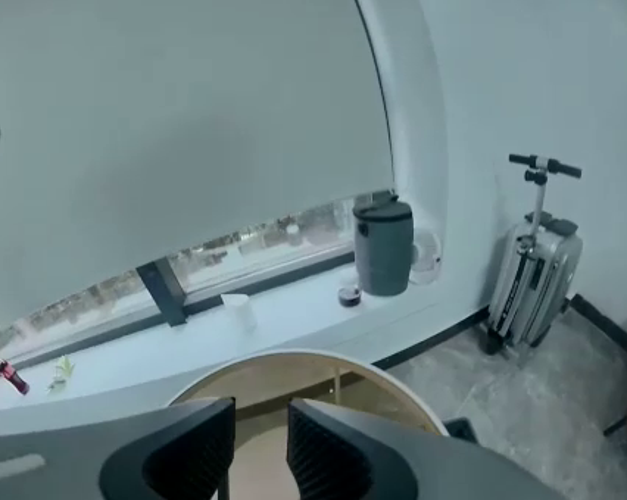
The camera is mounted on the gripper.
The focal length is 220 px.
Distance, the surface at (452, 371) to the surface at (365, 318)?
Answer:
21.2 inches
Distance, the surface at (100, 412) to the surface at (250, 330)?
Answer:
25.9 inches
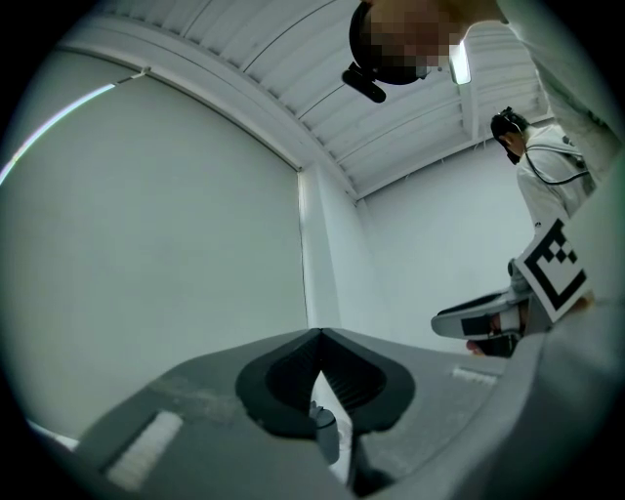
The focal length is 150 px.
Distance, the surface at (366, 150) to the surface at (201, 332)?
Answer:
84.5 inches
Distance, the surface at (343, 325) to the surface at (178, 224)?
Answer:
35.3 inches
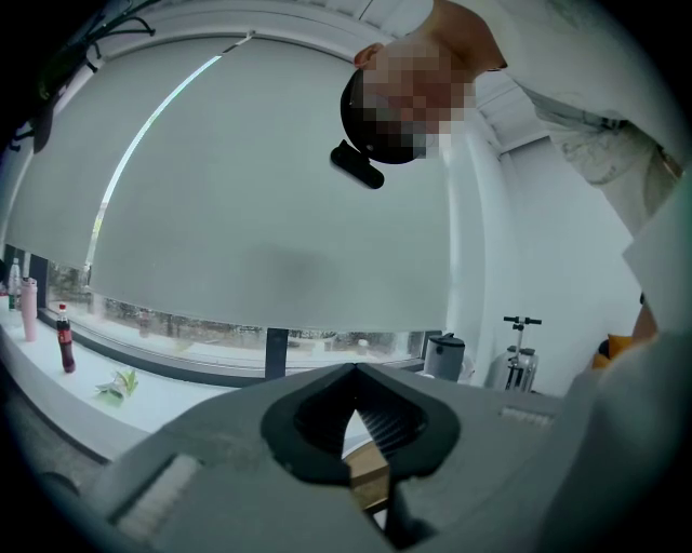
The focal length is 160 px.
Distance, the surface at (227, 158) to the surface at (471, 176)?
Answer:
51.5 inches
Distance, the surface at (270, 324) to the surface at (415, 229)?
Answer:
30.3 inches
